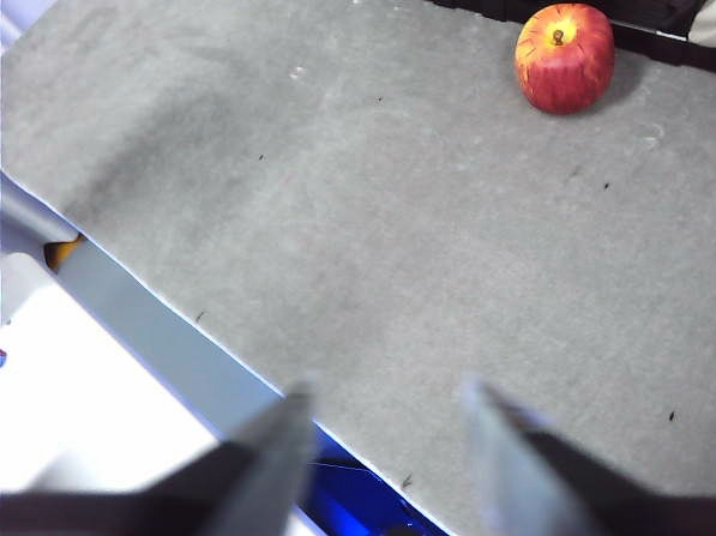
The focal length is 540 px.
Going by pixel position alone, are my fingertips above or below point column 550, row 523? above
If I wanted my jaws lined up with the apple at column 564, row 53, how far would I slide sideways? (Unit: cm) 11.7 cm right
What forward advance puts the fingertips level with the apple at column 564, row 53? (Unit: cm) 28.6 cm
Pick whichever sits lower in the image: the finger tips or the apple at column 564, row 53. the finger tips
